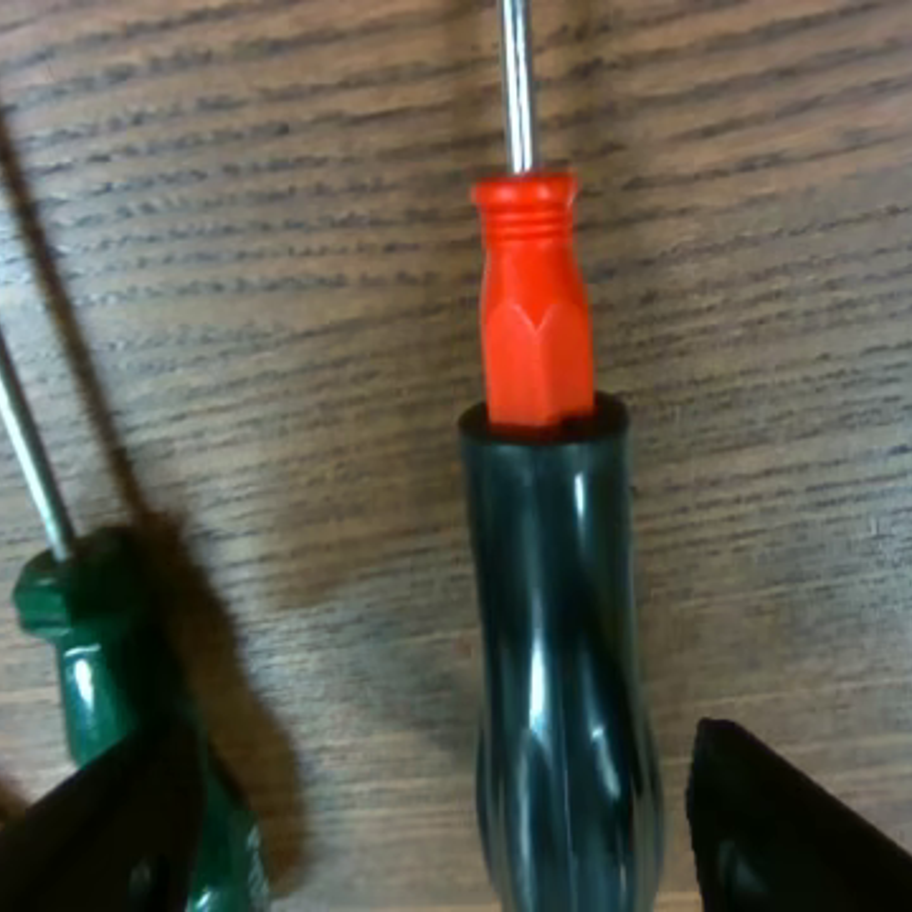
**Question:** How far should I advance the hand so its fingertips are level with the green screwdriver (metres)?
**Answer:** 0.009 m

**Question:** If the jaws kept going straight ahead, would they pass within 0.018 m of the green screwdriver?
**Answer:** nope

